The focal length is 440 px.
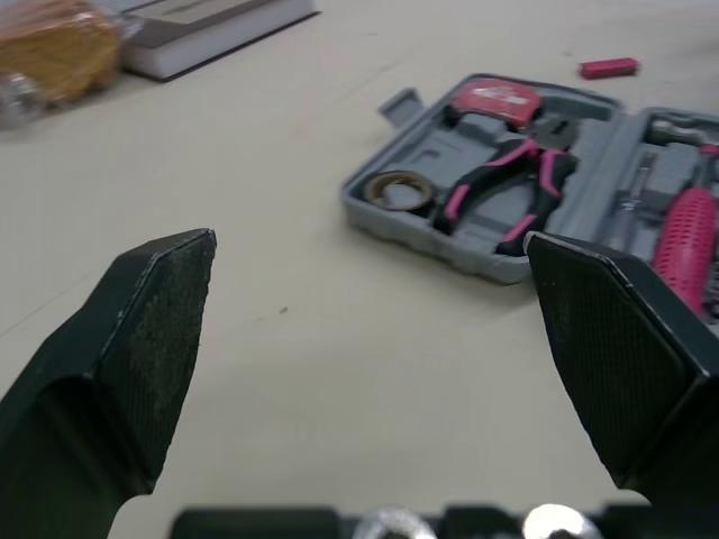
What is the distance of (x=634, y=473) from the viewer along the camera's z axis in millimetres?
66

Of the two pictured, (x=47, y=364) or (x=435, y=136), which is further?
(x=435, y=136)

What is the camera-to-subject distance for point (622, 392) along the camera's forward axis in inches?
2.62

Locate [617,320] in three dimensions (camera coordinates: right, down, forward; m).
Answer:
(0.040, 0.008, 0.067)

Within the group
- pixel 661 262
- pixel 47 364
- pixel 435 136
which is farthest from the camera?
pixel 435 136

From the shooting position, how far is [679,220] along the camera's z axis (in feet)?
0.74

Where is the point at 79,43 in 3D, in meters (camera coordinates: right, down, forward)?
(-0.276, -0.222, 0.427)

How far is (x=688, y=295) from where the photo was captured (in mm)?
196

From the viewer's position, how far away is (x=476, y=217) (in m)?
0.25

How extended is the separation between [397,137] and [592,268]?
236 millimetres

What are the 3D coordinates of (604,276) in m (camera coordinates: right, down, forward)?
(0.039, 0.001, 0.070)

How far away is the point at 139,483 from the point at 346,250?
202mm

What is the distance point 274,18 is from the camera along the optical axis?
542 millimetres

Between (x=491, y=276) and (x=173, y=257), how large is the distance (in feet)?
0.65

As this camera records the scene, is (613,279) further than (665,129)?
No

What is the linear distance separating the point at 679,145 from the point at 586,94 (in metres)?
0.07

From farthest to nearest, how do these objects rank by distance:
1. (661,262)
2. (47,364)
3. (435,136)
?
1. (435,136)
2. (661,262)
3. (47,364)

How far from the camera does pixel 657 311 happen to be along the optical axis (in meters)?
0.06

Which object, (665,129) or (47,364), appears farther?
(665,129)

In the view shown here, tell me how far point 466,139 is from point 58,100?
0.41 meters

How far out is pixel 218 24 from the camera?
0.50 m

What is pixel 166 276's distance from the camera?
7.2 centimetres
